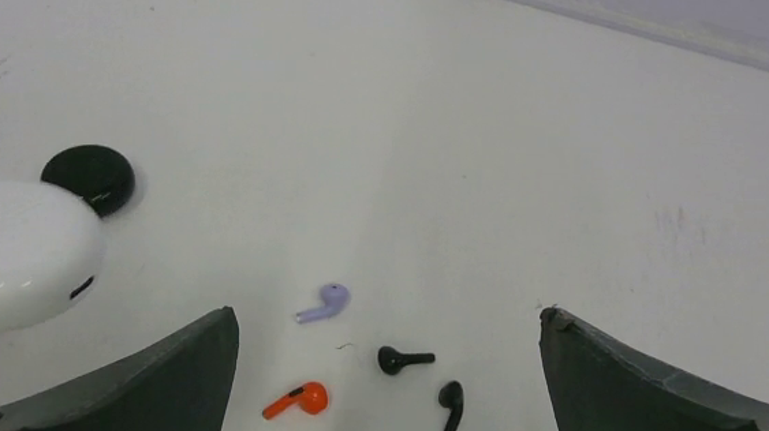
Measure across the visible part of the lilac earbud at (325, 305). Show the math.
Real span ≈ 2.7 cm
Edge pixels: (310, 320), (344, 287)
Span in the image = √((344 − 310)² + (320 − 287)²) = 47 px
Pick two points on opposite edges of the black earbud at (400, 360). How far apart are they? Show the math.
Real span ≈ 3.2 cm
Edge pixels: (377, 360), (435, 360)
Span in the image = 435 − 377 = 58 px
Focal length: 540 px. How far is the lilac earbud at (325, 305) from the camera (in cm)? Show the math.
Distance from the camera = focal length × real span / span in the image = 540 × 2.7 / 47 = 31.0 cm
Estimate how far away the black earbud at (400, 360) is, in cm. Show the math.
Distance from the camera = focal length × real span / span in the image = 540 × 3.2 / 58 = 29.8 cm
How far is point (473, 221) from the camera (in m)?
0.36
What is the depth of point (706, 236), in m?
0.40
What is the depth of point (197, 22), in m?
0.41
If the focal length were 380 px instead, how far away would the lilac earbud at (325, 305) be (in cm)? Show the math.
Distance from the camera = focal length × real span / span in the image = 380 × 2.7 / 47 = 21.8 cm
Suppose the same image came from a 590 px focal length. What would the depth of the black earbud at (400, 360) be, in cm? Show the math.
Distance from the camera = focal length × real span / span in the image = 590 × 3.2 / 58 = 32.6 cm
